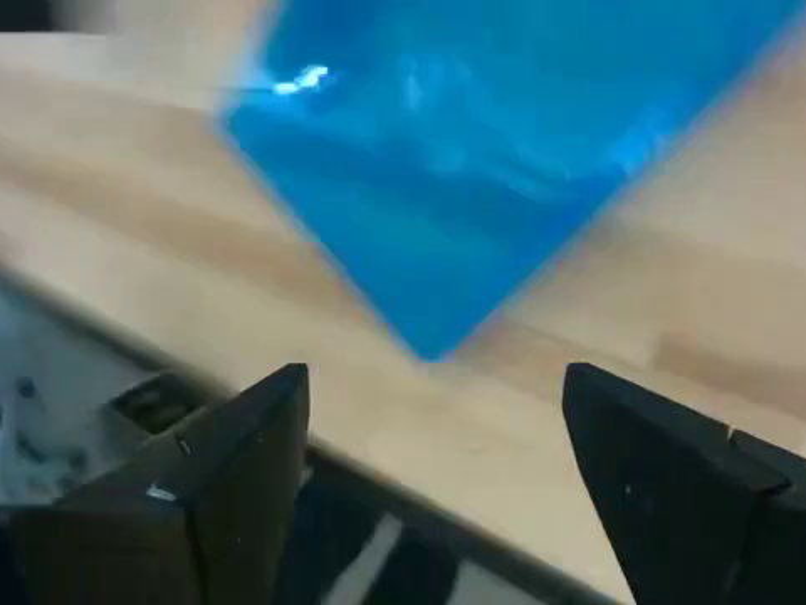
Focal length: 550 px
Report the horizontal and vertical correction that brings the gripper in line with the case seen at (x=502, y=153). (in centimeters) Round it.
right: 2 centimeters / up: 4 centimeters
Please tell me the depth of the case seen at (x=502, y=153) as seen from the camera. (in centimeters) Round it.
~18 centimeters
